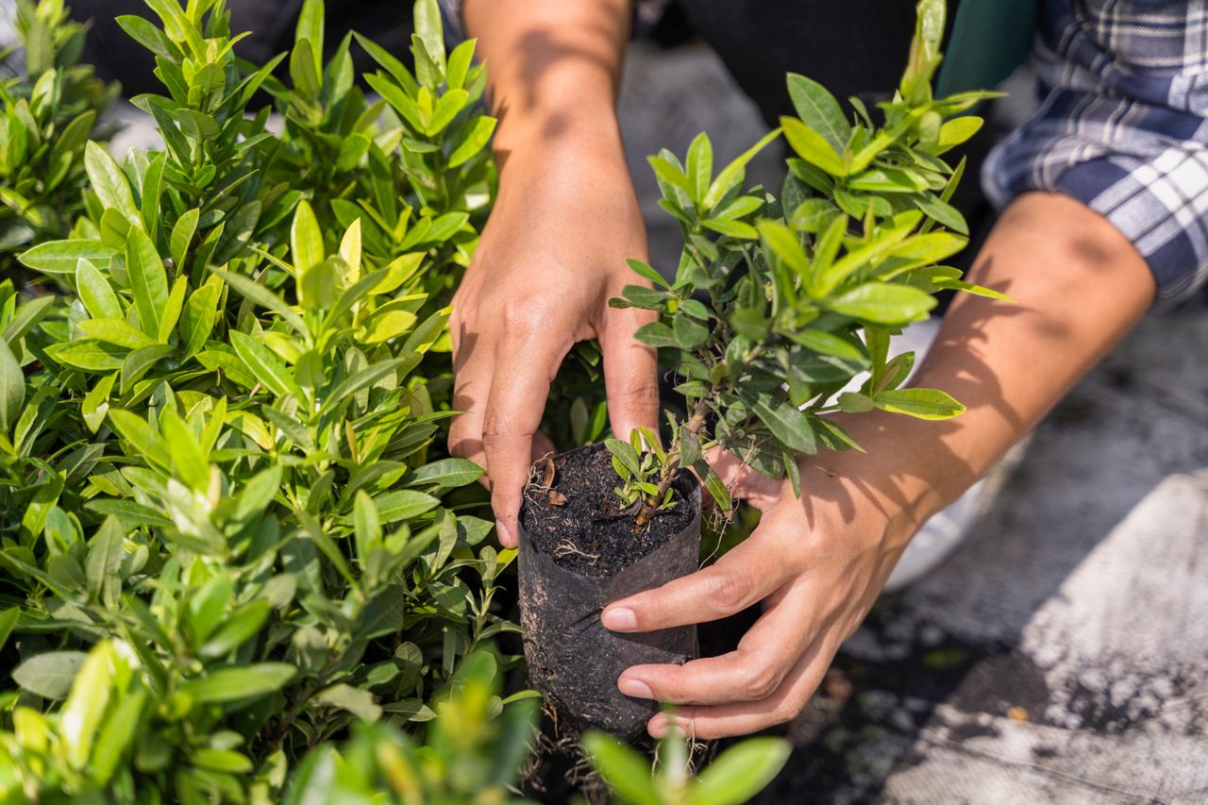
Distance of the surface at column 510, row 294 relative to the black plastic pot seen at column 582, row 636? Reply in plain English.

Roughly 15.8 cm in a straight line.

Distance of the surface at column 984, row 402 relative to the surface at column 1149, row 41? Reply in plain English.

Roughly 23.7 cm in a straight line.

Please tell me the depth of the black plastic pot as seen from the camera. Reply in plain English.

Around 55.4 cm.

